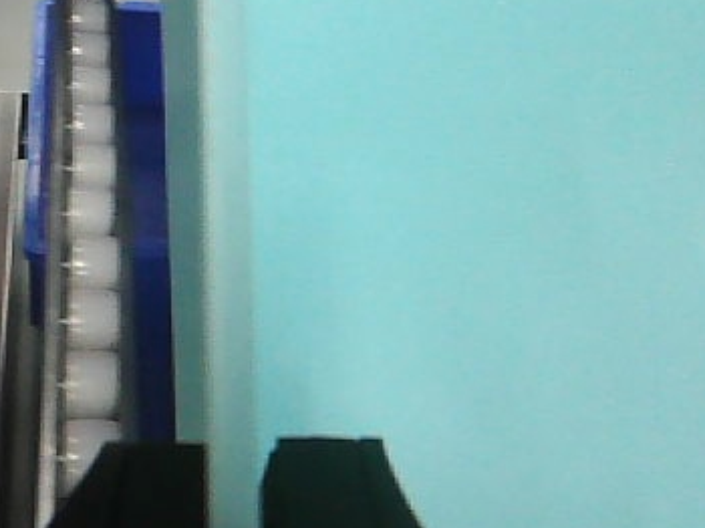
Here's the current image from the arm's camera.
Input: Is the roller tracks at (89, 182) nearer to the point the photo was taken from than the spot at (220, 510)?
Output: No
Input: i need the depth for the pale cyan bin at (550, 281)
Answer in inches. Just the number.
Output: 8.6
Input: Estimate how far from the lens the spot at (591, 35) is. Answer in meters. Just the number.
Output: 0.233
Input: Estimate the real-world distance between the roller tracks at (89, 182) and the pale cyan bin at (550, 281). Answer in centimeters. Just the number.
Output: 29.5
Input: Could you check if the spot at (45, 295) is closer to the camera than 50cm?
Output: Yes
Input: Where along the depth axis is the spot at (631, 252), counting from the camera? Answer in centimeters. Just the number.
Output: 22.2
